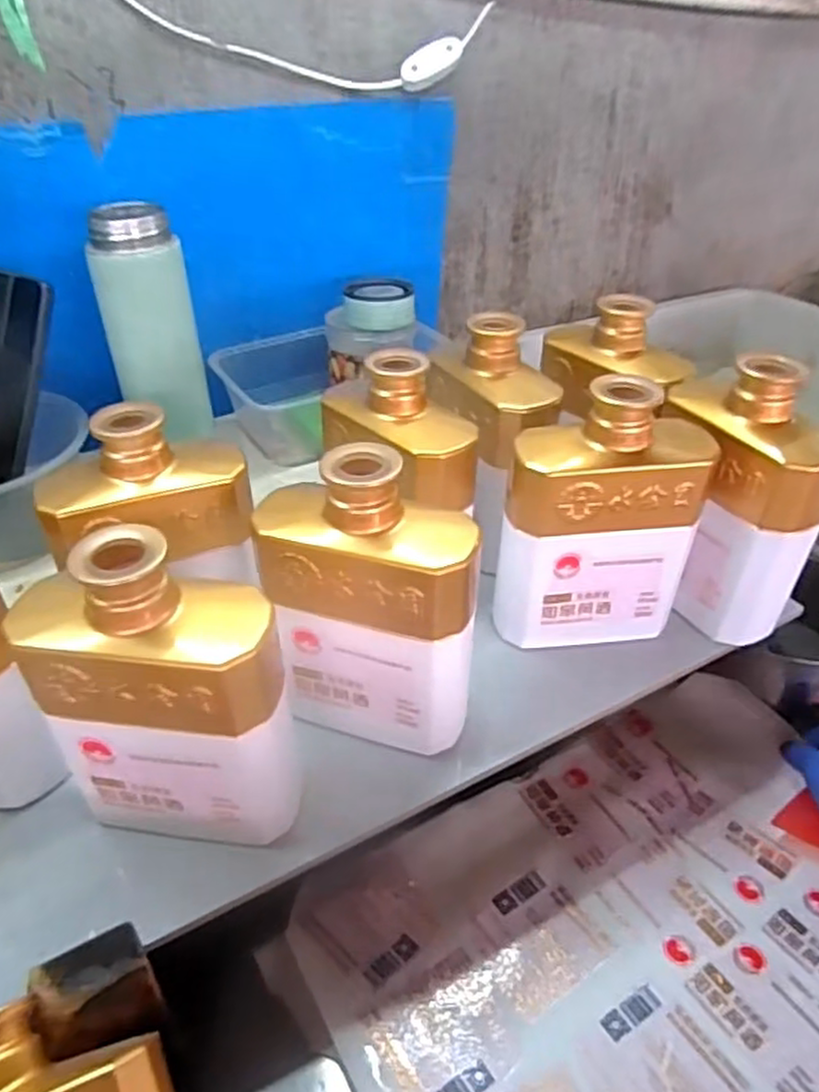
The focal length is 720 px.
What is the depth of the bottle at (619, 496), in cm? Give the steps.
Opposite edges: (606, 374), (606, 644)
True span ≈ 16.1 cm
Span in pixels = 644 - 374 = 270 px
Distance = focal length · true span / span in pixels = 720 · 16.1 / 270 = 42.9 cm
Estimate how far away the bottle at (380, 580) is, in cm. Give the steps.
Opposite edges: (370, 442), (370, 742)
True span ≈ 15.5 cm
Span in pixels = 742 - 442 = 300 px
Distance = focal length · true span / span in pixels = 720 · 15.5 / 300 = 37.2 cm
